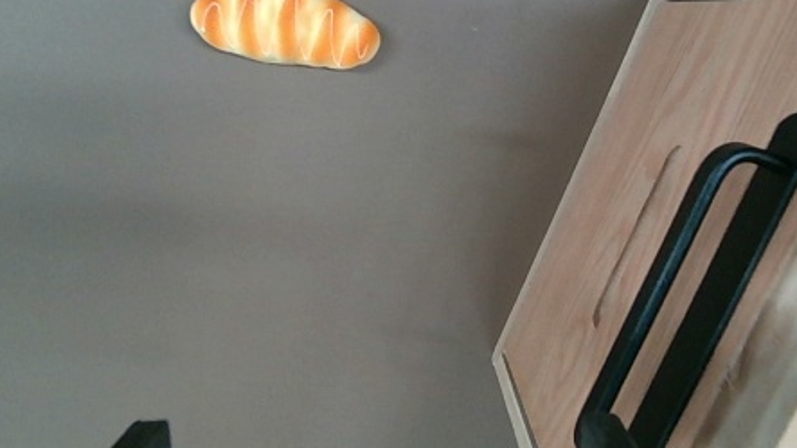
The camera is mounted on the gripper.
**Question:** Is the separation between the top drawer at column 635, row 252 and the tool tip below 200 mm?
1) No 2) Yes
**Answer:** 1

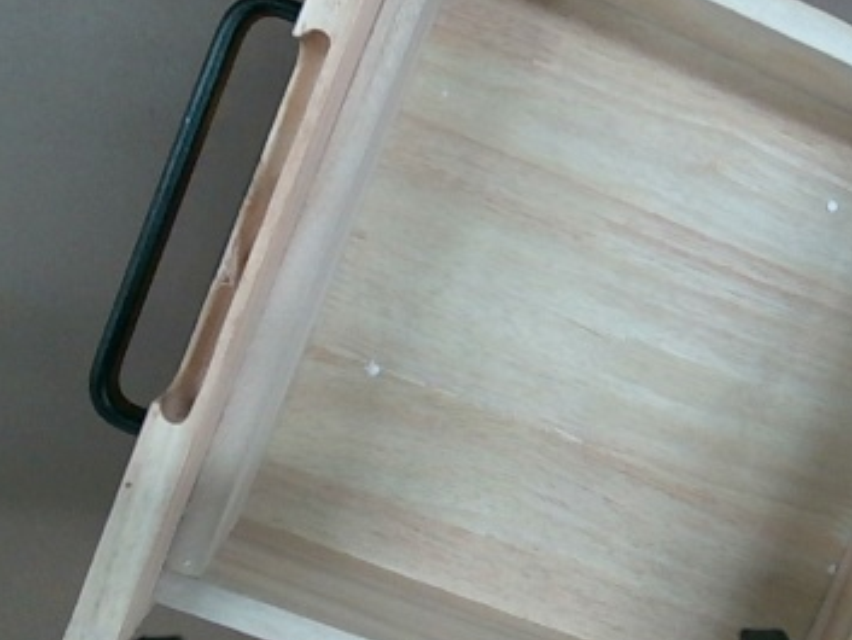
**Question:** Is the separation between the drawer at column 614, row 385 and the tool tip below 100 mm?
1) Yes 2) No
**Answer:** 2

